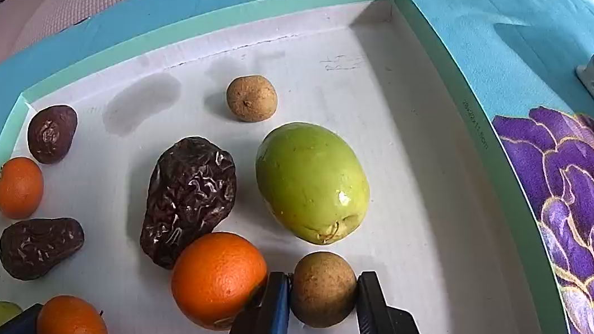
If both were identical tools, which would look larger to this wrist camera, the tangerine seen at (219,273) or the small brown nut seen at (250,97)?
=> the tangerine
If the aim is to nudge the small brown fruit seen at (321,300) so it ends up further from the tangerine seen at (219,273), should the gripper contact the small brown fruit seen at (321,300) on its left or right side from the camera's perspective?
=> left
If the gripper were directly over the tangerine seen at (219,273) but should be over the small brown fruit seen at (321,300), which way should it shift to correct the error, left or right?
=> right
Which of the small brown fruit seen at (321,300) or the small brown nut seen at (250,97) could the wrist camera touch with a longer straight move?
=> the small brown nut
